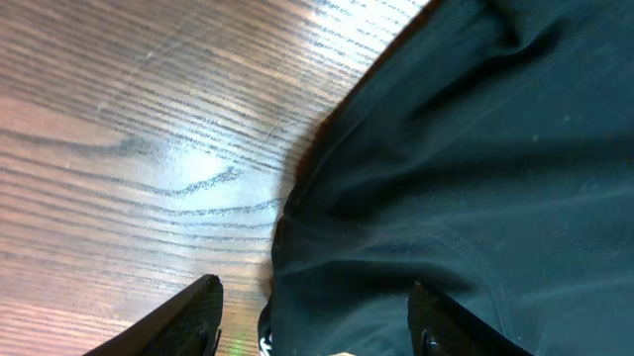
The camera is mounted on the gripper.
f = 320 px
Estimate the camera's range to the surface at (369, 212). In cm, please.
14.0 cm

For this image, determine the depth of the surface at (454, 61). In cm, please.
11.2 cm

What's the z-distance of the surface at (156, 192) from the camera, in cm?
13.4 cm

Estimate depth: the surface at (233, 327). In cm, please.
19.1 cm

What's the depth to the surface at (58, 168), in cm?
12.4 cm

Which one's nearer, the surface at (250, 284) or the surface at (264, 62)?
the surface at (264, 62)

